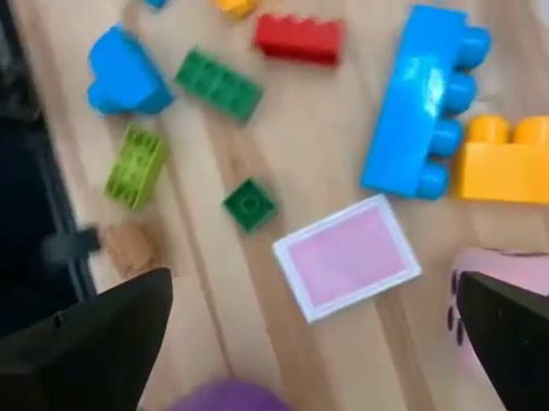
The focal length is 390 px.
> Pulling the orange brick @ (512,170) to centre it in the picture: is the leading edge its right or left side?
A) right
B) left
B)
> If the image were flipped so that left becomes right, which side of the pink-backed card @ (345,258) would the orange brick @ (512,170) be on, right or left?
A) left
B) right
A)
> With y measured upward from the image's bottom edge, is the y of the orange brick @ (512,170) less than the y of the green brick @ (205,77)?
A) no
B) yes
B)
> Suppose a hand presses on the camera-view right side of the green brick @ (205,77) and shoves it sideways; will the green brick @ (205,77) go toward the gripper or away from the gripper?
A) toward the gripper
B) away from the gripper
B)
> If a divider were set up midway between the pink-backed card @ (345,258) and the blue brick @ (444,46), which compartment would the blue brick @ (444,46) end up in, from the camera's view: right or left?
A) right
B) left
A)
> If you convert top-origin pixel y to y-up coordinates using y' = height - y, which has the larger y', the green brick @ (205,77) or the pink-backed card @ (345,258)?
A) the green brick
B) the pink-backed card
A)
